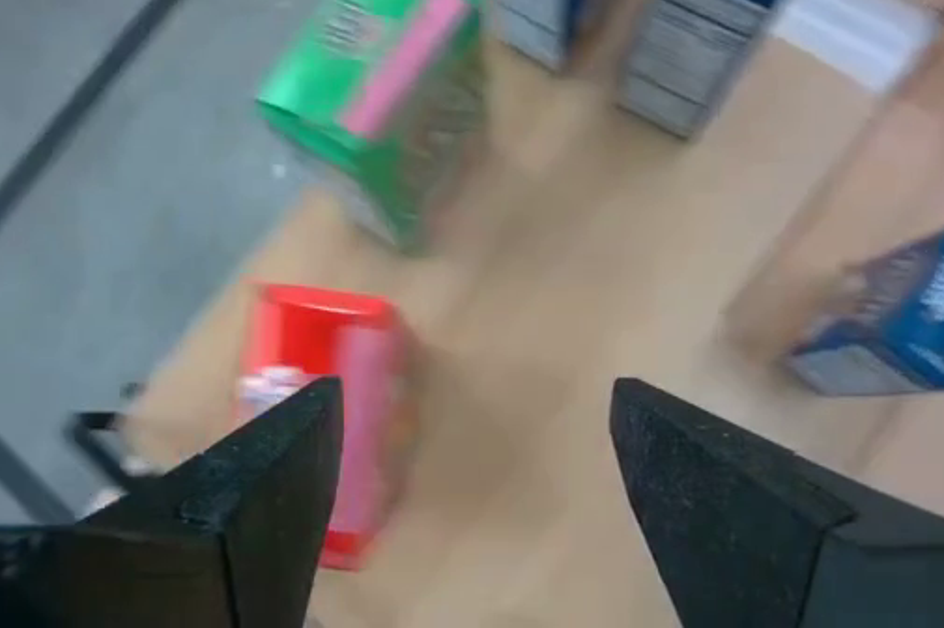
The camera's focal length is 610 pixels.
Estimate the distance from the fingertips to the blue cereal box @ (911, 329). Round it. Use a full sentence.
From the fingertips, the distance to the blue cereal box @ (911, 329) comes to 11 in.

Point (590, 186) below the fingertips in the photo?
No.

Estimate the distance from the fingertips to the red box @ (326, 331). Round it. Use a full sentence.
From the fingertips, the distance to the red box @ (326, 331) comes to 3 in.

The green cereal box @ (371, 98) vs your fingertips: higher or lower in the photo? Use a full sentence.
The green cereal box @ (371, 98) is higher in the photo.

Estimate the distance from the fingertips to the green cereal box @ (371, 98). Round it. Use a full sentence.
From the fingertips, the distance to the green cereal box @ (371, 98) comes to 4 in.

